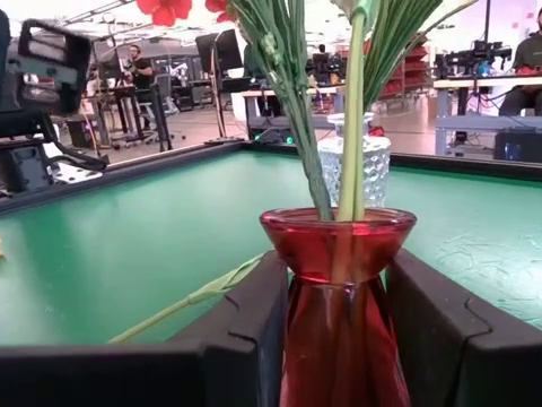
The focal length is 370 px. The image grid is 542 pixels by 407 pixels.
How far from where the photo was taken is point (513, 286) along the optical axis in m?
0.230

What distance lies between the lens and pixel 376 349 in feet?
0.286

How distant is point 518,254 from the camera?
0.263 m

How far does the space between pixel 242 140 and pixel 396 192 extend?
445mm

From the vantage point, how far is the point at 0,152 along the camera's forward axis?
518 mm

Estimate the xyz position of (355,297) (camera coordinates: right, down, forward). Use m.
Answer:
(0.021, 0.023, 0.088)

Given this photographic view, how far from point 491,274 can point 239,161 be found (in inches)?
19.53

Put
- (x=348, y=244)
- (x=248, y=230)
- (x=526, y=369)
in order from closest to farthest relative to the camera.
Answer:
(x=526, y=369) < (x=348, y=244) < (x=248, y=230)

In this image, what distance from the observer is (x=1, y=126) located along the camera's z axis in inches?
19.70

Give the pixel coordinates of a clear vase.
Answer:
(375, 167)

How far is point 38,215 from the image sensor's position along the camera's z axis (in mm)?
499

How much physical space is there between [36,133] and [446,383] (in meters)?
0.602

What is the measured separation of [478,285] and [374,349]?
19.0cm

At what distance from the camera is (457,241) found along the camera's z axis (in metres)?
0.297

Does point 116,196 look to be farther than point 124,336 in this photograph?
Yes

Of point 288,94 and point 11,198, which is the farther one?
point 11,198

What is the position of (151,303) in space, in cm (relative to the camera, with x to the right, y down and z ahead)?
(-8.4, 7.1, 27.0)

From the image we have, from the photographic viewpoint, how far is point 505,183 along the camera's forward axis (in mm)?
417
